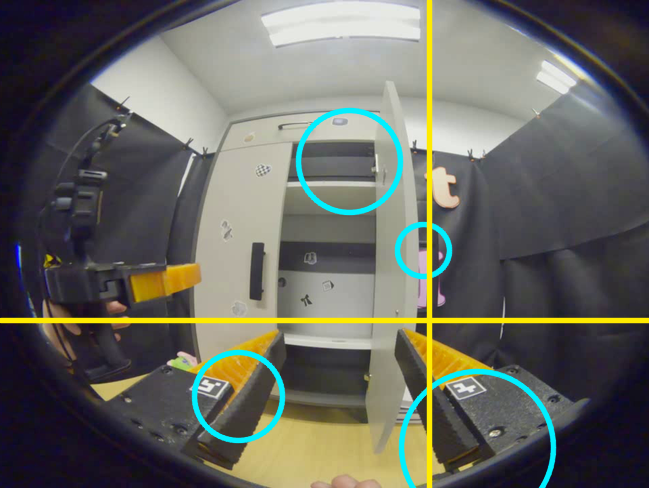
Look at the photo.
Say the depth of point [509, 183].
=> about 30.8 inches
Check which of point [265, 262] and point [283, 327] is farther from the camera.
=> point [283, 327]
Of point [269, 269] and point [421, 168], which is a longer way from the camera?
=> point [421, 168]
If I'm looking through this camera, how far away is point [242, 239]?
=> about 20.3 inches
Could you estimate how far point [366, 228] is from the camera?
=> about 30.3 inches
